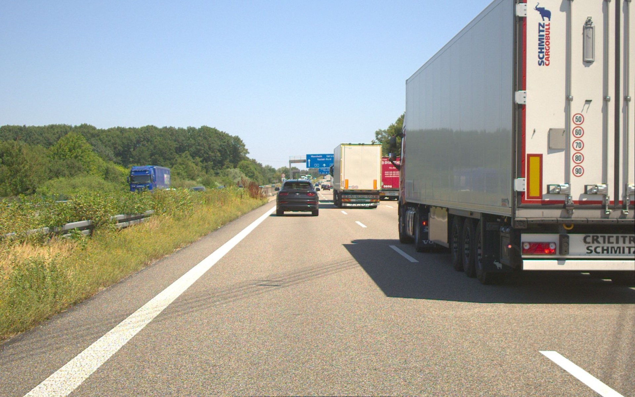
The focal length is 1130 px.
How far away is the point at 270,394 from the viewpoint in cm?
822

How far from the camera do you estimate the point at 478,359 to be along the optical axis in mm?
9981

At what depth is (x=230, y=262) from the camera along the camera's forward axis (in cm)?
2177

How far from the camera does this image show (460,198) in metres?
19.4

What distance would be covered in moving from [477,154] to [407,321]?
219 inches

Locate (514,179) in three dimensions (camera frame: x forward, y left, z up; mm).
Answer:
(12956, -2275, 172)

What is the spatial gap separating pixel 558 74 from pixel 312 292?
16.5 feet

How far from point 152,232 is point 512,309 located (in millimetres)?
14462

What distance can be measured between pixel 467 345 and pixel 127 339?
3.34 meters

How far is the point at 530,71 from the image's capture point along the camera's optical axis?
533 inches

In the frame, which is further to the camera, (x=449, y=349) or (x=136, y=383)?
(x=449, y=349)

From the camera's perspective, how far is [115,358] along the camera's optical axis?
32.6ft

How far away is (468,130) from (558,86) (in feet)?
18.2

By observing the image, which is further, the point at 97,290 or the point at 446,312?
the point at 97,290

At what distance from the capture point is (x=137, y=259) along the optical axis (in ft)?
65.8

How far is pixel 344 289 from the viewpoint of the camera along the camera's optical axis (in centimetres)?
1662

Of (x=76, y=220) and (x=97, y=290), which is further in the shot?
(x=76, y=220)

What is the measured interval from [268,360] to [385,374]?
1206mm

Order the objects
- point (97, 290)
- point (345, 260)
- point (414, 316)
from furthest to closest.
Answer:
point (345, 260) > point (97, 290) > point (414, 316)

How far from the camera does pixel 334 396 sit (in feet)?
26.8

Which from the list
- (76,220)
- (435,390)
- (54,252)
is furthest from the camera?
(76,220)

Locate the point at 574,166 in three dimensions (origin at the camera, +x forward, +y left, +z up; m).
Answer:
(12.87, -2.95, 0.31)

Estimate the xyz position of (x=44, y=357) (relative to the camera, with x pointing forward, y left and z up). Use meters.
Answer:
(10.10, 2.42, -1.44)
